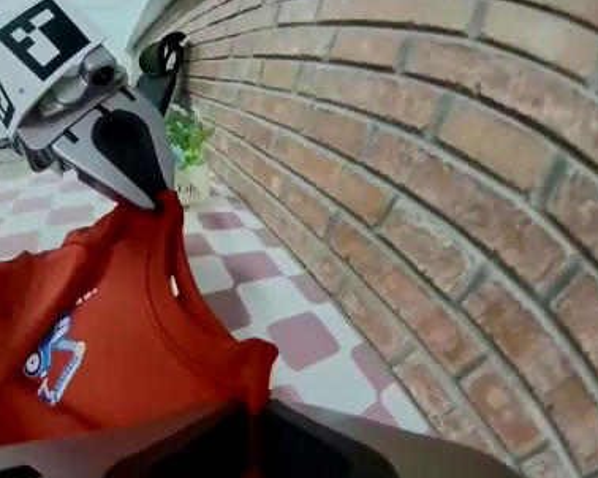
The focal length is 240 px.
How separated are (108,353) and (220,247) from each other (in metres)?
0.25

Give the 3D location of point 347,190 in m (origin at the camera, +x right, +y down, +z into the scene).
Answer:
(0.064, -0.064, 0.322)

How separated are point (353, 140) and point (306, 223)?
0.468ft

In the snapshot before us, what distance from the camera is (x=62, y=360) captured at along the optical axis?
117 mm

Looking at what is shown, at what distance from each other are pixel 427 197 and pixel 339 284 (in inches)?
6.44

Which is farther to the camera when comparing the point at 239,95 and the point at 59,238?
the point at 239,95

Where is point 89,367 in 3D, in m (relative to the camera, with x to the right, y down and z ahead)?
(-0.155, 0.091, 0.119)

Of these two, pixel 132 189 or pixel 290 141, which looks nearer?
pixel 132 189

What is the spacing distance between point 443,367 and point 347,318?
0.466ft

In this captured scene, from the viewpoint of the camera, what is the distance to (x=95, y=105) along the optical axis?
0.14m

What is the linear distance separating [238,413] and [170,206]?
0.17m

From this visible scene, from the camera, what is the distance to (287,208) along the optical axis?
41.7 cm

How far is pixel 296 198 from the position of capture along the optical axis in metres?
0.40

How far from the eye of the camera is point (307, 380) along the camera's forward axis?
0.23m

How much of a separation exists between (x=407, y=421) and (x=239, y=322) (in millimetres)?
232

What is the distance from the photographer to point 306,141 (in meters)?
0.37

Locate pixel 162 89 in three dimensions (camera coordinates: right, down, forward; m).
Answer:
(-0.436, -0.529, 0.687)

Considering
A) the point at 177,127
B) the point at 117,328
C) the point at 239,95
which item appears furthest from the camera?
the point at 239,95

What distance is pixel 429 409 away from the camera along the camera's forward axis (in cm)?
23.0

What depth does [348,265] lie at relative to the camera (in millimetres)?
326

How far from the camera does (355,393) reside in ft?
0.76

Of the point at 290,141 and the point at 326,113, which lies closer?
the point at 326,113

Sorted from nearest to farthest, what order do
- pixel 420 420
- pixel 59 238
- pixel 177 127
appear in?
pixel 420 420, pixel 59 238, pixel 177 127
